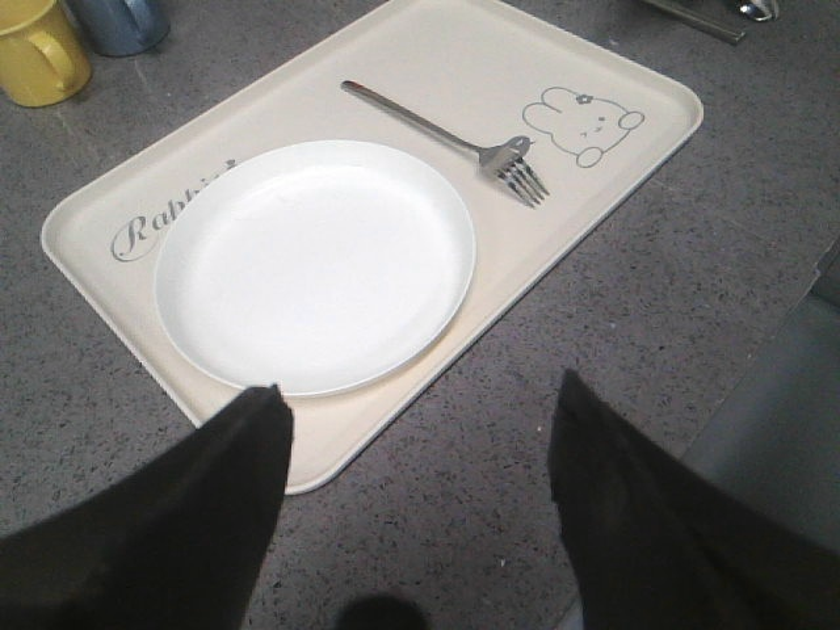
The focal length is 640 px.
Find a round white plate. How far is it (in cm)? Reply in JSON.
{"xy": [313, 269], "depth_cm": 38.2}
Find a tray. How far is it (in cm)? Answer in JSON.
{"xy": [605, 118], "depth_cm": 44.5}
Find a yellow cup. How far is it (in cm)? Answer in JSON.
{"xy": [45, 66], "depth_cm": 47.1}
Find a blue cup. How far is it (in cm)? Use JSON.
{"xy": [121, 26], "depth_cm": 50.8}
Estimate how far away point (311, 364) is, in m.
0.345
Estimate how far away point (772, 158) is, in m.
0.416
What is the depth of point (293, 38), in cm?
53.3
